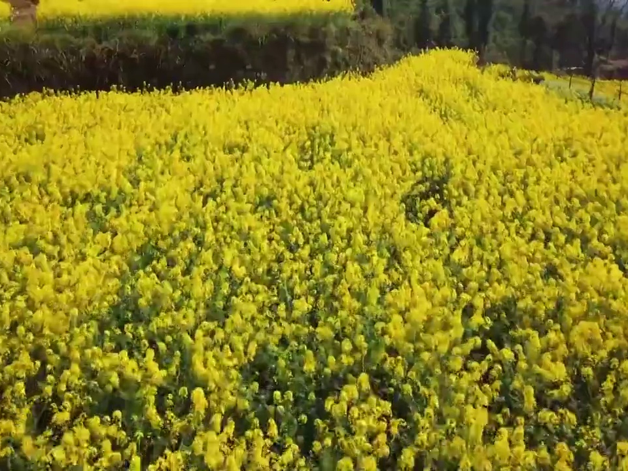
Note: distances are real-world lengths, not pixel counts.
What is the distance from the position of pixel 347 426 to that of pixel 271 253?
6.07ft

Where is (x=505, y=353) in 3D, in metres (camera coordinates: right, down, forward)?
(1.19, 0.73, 4.58)

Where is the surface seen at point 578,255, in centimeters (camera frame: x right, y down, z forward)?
(206, 16, 573)

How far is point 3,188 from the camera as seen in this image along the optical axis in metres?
6.25

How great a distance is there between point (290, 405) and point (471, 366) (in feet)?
3.91

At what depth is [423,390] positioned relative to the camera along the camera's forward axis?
4.39 m

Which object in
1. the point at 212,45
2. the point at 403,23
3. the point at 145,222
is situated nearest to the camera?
the point at 145,222

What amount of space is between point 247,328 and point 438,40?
9.57 meters

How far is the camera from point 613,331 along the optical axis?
16.0 ft

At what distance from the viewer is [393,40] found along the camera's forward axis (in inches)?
532

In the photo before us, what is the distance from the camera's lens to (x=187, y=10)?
396 inches

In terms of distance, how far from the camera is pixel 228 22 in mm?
10280

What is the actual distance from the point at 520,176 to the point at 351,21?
6.04 meters

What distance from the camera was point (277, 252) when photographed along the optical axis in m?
5.79

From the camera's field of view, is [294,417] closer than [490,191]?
Yes

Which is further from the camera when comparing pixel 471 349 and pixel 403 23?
pixel 403 23

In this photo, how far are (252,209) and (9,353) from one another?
256 cm

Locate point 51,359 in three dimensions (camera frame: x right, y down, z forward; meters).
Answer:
(-1.58, 0.75, 4.42)

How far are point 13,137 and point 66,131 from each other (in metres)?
0.58

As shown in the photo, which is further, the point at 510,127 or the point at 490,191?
the point at 510,127

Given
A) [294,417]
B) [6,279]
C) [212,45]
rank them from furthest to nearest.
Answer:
[212,45], [6,279], [294,417]

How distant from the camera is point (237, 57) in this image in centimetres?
1037

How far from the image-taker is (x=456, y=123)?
342 inches
